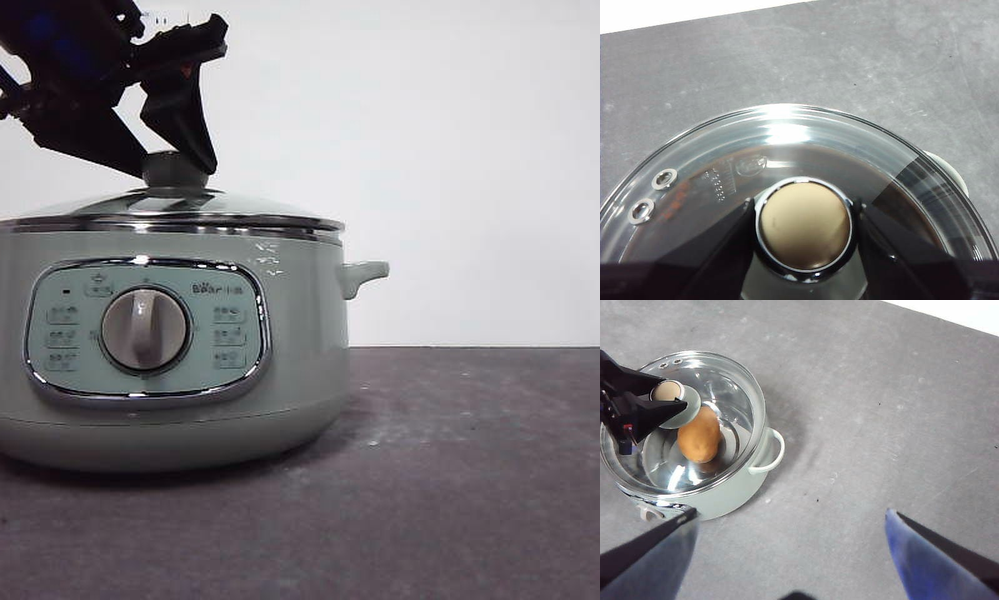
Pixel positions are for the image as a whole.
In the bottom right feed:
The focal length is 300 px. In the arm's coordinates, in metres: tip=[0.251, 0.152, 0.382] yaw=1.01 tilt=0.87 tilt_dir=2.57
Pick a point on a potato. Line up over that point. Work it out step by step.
Potato: at (698, 435)
Spot straight below the gripper: (786, 590)
Offset right in the image ≈ -0.137 m
Offset up in the image ≈ 0.203 m
Image right, in the arm's axes = (cos(yaw), sin(yaw)) = (cos(1.01), sin(1.01)) = (0.532, 0.847)
Image up, in the arm's axes = (-sin(yaw), cos(yaw)) = (-0.847, 0.532)
Move = offset right × image right + offset up × image up = -0.137 × (0.532, 0.847) + 0.203 × (-0.847, 0.532) = (-0.245, -0.008) m
Goal = tip + move = (0.251, 0.152) + (-0.245, -0.008) = (0.006, 0.144) m
Distance to move = √((-0.245)² + (-0.008)²) = 0.245 m
Lined up before the move (within 0.02 m)? 0.245 ≥ 0.02, so no
